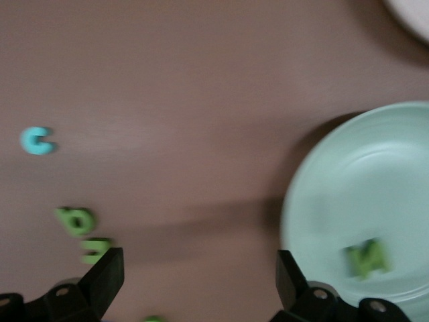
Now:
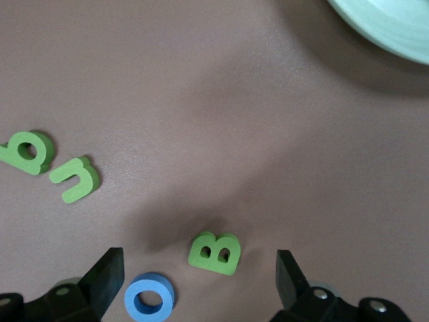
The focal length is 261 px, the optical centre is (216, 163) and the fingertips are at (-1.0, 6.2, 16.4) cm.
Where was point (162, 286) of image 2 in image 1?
out of view
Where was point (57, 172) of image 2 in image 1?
[87, 244]
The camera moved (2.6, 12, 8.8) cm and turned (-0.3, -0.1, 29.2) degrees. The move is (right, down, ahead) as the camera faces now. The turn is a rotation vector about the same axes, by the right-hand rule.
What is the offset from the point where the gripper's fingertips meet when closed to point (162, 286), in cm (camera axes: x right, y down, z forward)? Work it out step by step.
In image 1: out of view, so can't triangulate
Depth ≈ 16.5 cm
Right of the camera = (x - centre x) * depth / focal length = (162 - 216) * 16.5 / 261 = -3.4 cm
Down from the camera = (y - centre y) * depth / focal length = (286 - 163) * 16.5 / 261 = 7.8 cm
Offset = (right, down, depth) - fingertips = (-3.4, 7.8, 16.5) - (-1.0, 6.2, 16.4) = (-2.4, 1.6, 0.1) cm
Between the fingers? maybe
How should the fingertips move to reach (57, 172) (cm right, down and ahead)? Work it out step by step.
In image 1: (87, 244)
Lens distortion: small
With the camera's turn undone = (87, 244) rotated by (0.3, 0.1, -29.2) degrees = (143, 295)
Disparity in y = 295 - 172 = 123 px
Pixels from centre = 295 - 163 = 132 px
Depth = (focal length * move down - pixels from centre * move ahead) / disparity = (261 * 12 - 132 * 8.8) / 123 = (3132 - 1161.6) / 123 = 1970.4 / 123 = 16.0 cm
Right of the camera = (x - centre x) * depth / focal length = (57 - 216) * 16.0 / 261 = -9.7 cm
Down from the camera = (y - centre y) * depth / focal length = (172 - 163) * 16.0 / 261 = 0.6 cm
Offset = (right, down, depth) - fingertips = (-9.7, 0.6, 16.0) - (-1.0, 6.2, 16.4) = (-8.7, -5.6, -0.4) cm
Between the fingers? no
